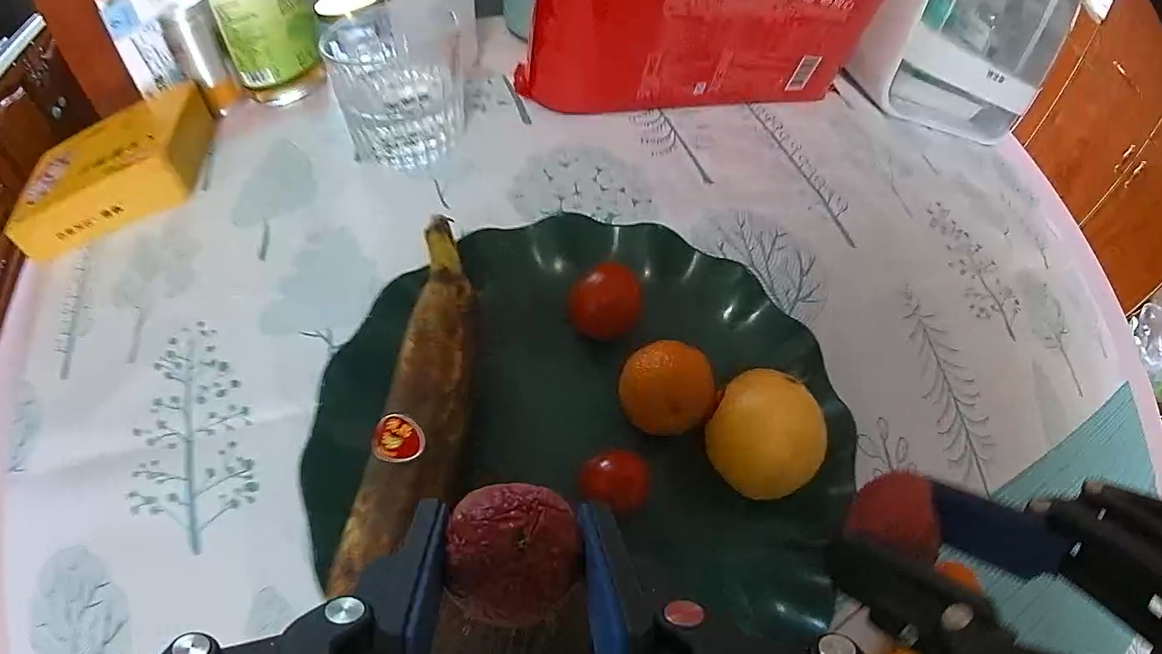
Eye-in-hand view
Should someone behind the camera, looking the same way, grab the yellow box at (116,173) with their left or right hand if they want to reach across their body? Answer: right
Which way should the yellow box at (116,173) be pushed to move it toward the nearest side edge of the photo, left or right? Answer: left
